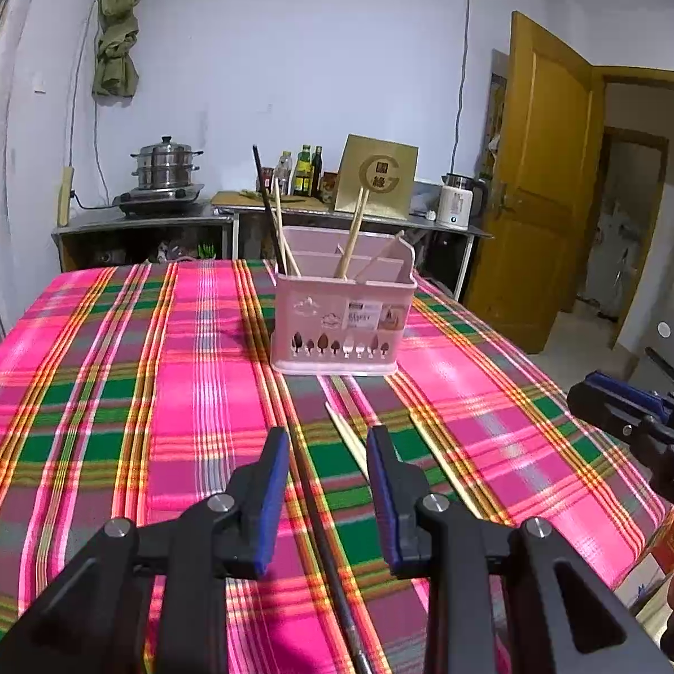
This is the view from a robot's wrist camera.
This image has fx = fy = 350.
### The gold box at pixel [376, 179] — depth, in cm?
120.0 cm

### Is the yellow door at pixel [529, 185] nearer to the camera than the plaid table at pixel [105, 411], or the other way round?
the plaid table

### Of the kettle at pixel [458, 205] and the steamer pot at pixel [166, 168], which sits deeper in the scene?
the kettle

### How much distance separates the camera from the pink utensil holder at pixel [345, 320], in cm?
35.7 cm

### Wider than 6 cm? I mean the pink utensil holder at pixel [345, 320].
yes

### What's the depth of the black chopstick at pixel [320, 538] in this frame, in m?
0.215 m

